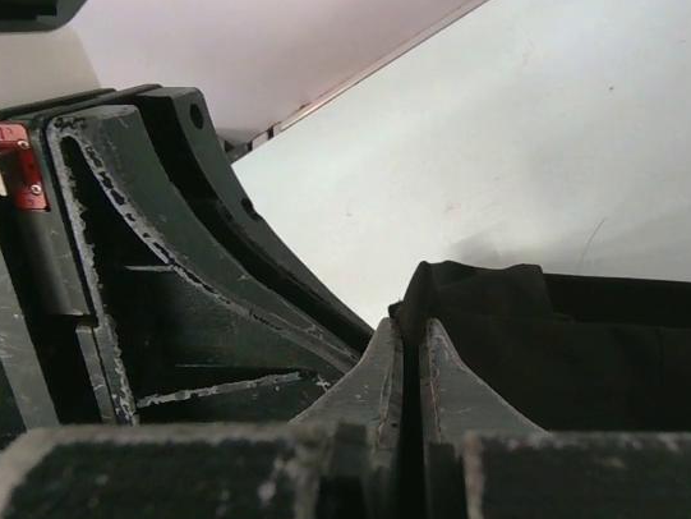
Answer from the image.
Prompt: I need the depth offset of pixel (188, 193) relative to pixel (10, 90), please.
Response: ~0.025 metres

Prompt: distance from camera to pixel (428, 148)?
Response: ~0.417 metres

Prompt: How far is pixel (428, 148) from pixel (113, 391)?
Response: ~0.314 metres

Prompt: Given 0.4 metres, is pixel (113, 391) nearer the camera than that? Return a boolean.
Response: true

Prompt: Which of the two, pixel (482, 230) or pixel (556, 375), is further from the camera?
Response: pixel (482, 230)

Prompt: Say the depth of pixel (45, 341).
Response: ~0.149 metres

